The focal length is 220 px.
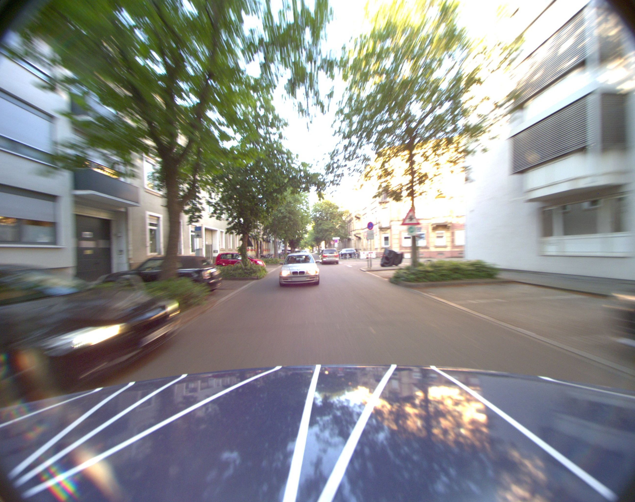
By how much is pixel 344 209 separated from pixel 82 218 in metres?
43.5

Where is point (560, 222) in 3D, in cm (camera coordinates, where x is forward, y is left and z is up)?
(1063, -1153, 146)

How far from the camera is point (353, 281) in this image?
1125cm

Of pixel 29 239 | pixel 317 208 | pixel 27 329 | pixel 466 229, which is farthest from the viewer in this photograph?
pixel 317 208

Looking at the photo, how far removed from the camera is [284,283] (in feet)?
29.8

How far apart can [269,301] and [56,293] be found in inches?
183

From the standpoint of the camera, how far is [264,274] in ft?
45.2

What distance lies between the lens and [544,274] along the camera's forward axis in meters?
9.76

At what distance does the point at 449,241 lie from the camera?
27854 millimetres

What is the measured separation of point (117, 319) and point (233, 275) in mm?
9346

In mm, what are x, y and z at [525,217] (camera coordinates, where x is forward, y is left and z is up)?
(10565, -9806, 1702)

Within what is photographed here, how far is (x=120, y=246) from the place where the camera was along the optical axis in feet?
37.9

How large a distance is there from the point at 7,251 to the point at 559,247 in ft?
64.9

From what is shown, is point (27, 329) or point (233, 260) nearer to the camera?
point (27, 329)

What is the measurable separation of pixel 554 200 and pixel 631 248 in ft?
9.04

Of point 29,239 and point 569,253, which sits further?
point 569,253

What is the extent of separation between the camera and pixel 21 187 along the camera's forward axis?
7368 millimetres

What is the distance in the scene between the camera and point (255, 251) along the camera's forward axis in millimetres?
40315

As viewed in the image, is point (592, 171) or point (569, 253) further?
point (569, 253)

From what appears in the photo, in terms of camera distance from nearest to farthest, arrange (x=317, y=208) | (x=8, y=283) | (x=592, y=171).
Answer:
(x=8, y=283)
(x=592, y=171)
(x=317, y=208)

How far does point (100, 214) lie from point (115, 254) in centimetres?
205

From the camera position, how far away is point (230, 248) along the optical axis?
2772 cm

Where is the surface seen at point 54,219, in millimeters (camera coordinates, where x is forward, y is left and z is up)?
(8416, 9977, 1261)
